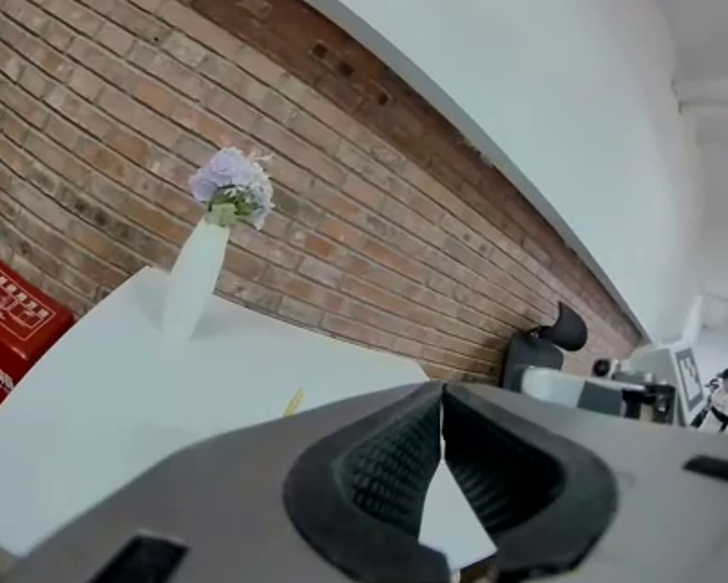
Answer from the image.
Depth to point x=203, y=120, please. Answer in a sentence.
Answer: Seen from the camera, point x=203, y=120 lies at a depth of 531 millimetres.
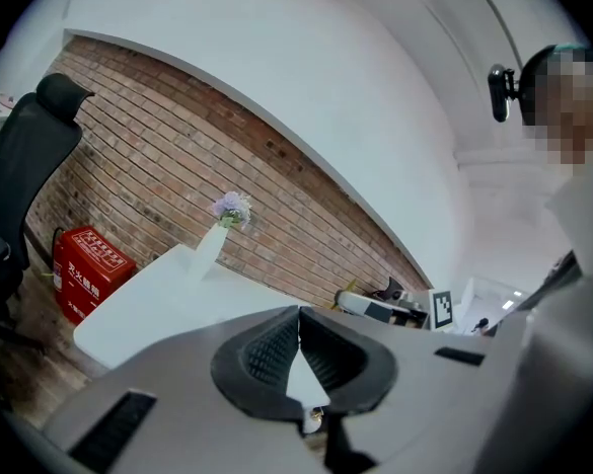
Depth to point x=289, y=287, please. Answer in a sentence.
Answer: Seen from the camera, point x=289, y=287 lies at a depth of 882 millimetres.
